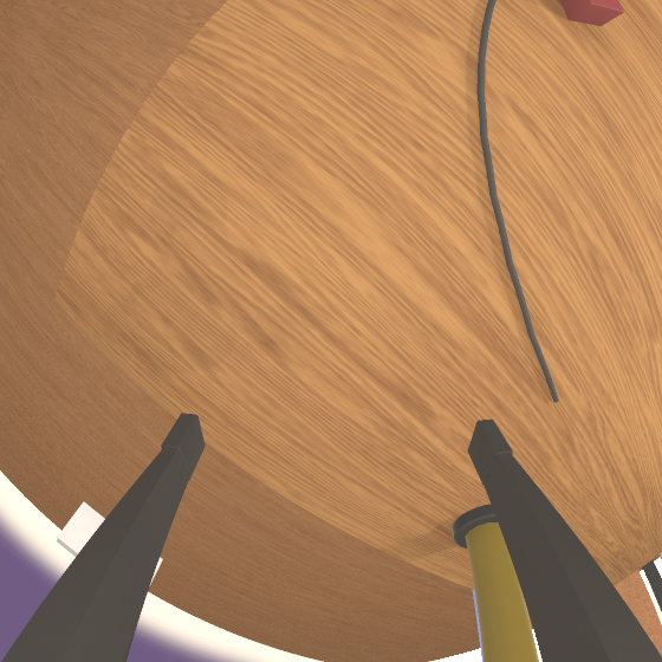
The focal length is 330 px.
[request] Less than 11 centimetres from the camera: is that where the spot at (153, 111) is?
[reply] No.
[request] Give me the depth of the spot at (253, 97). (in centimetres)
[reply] Roughly 21.9 centimetres.
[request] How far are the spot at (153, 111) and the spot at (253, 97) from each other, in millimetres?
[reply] Roughly 100 millimetres.
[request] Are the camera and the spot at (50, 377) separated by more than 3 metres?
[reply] No.
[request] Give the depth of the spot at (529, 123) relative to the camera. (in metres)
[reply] Roughly 0.201 metres.
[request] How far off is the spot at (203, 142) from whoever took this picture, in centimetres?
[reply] Roughly 23.7 centimetres.
